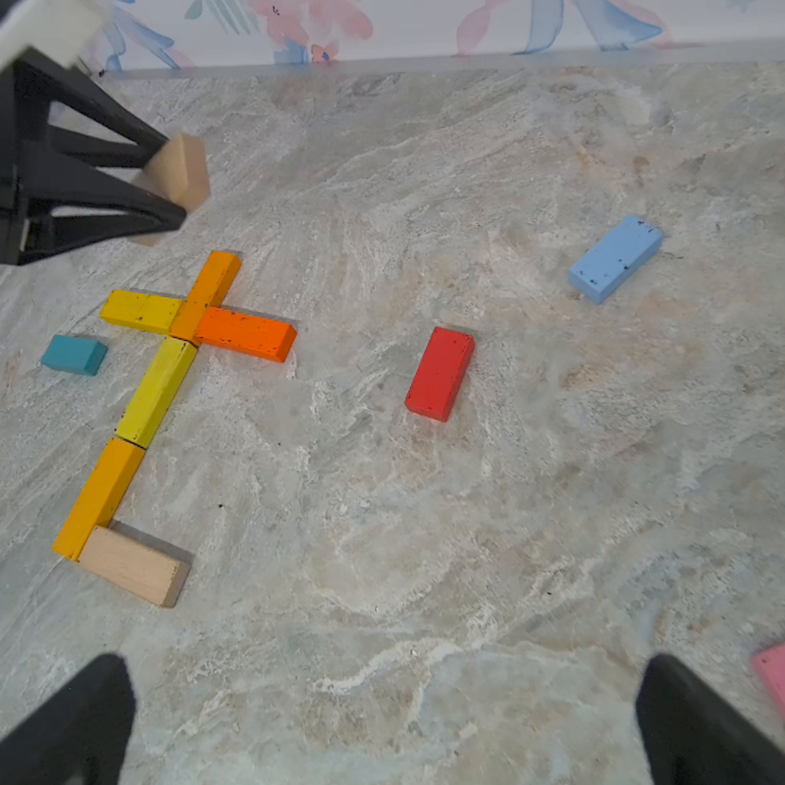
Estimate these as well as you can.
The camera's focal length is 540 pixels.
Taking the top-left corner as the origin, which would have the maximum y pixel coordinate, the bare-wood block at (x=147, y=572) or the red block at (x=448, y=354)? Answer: The bare-wood block
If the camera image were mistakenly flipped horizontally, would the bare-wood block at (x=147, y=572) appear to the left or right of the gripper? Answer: Right
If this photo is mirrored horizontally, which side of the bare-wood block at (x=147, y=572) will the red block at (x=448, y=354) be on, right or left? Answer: Left
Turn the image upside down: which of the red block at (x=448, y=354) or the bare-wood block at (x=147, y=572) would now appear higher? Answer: The bare-wood block
